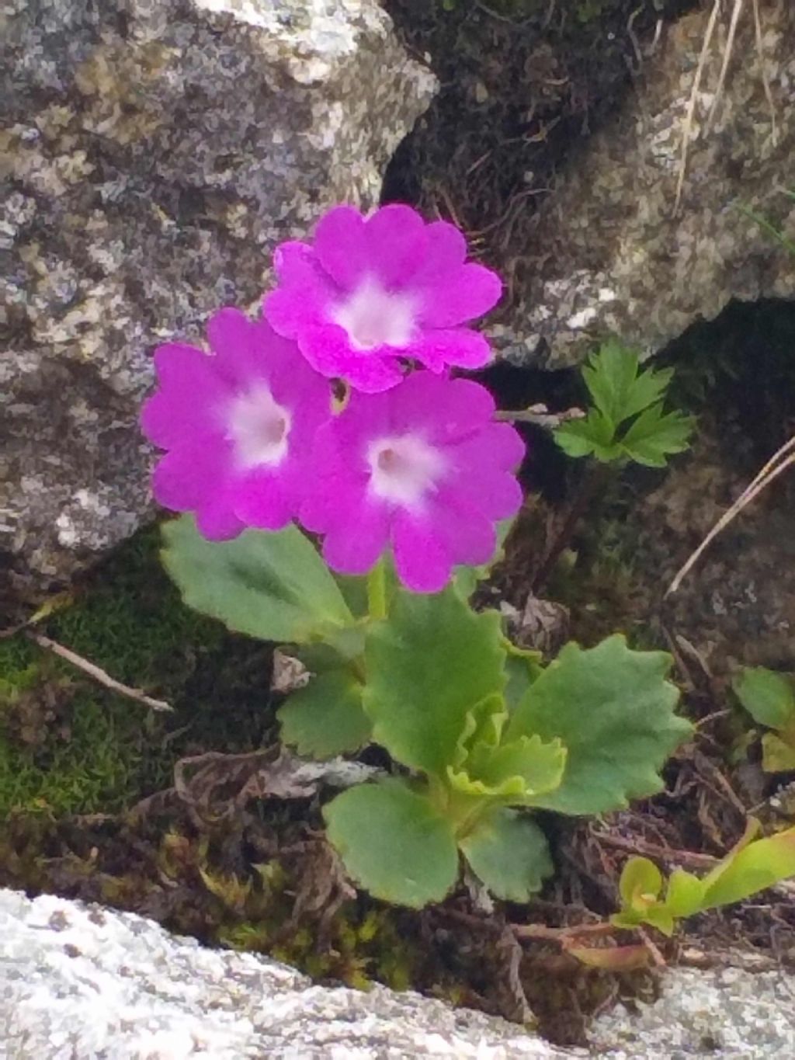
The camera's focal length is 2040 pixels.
Tell me the distance from the camera to the flower cluster near <383, 424>. Give it in mm. Digits only.
=> 198
What distance separates the green leaf near <255, 581> from the camera? Give it in mm. Digits only.
=> 236
At what distance from the camera does the primula plant near <391, 561> appear? Give it in mm. Digits only.
=> 232
Estimate the distance between the camera and the magenta flower near <382, 296>. Give it in mm. Digits only.
=> 200
Taking depth into account, what's the distance between the flower cluster near <383, 424> and the primula plant near <391, 561>? Give it in mm. Digits only.
=> 36
The spot at <345, 443> or the spot at <48, 239>, which one's closer?
=> spot at <345, 443>
How far does the camera sit from the crinkled green leaf near <431, 675>? Give it in mm. Digits only.
=> 221
depth from camera for the rosette of leaves near <440, 716>
Give it in mm. Digits only.
=> 223
